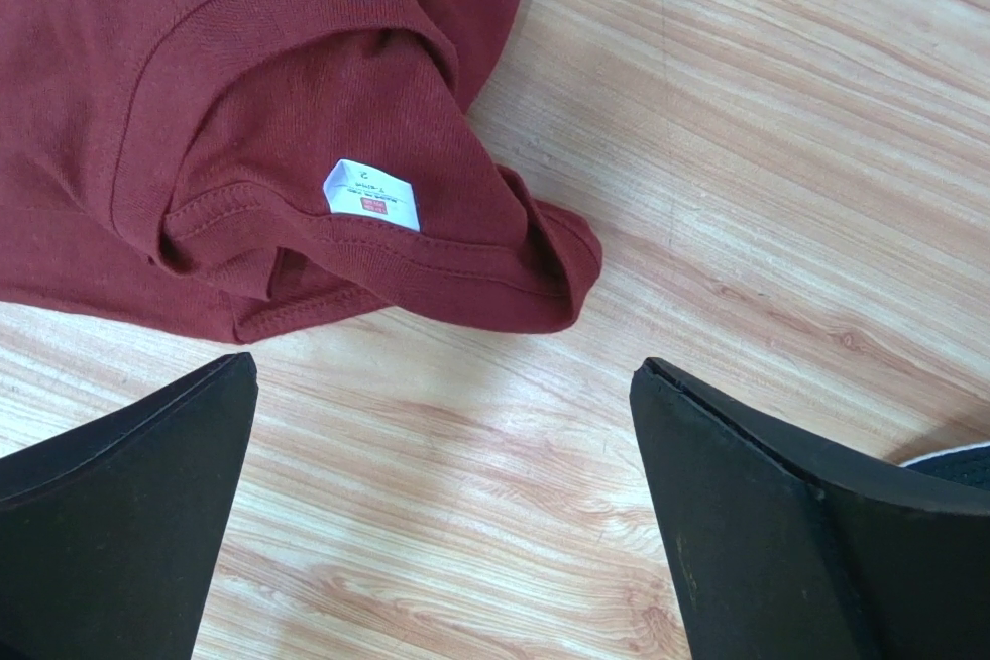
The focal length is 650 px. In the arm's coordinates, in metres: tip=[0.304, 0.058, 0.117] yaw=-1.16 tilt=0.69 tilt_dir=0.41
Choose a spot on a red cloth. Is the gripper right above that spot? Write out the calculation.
Red cloth: at (94, 98)
Going straight down, the gripper lands at: (441, 313)
Offset right in the picture ≈ -0.109 m
Offset up in the picture ≈ 0.068 m
Picture right, in the arm's axes = (cos(yaw), sin(yaw)) = (cos(-1.16), sin(-1.16)) = (0.399, -0.917)
Picture up, in the arm's axes = (-sin(yaw), cos(yaw)) = (0.917, 0.399)
Move = offset right * picture right + offset up * picture up = -0.109 * (0.399, -0.917) + 0.068 * (0.917, 0.399) = (0.019, 0.127) m
Target = tip + move = (0.304, 0.058) + (0.019, 0.127) = (0.323, 0.185) m
Distance to move = sqrt(0.019^2 + 0.127^2) = 0.128 m
Lined up (within 0.02 m)? 0.128 >= 0.02, so no
